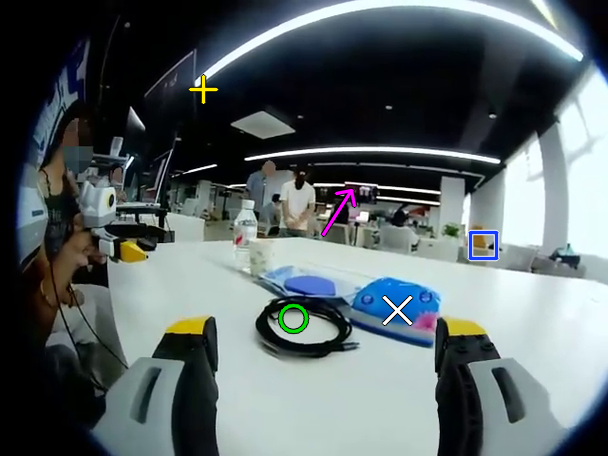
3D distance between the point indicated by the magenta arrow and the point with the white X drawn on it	3.9 m
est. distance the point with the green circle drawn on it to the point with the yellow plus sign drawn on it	3.9 m
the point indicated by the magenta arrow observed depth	4.0 m
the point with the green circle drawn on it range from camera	0.3 m
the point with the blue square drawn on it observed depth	2.5 m
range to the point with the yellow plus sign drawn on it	2.4 m
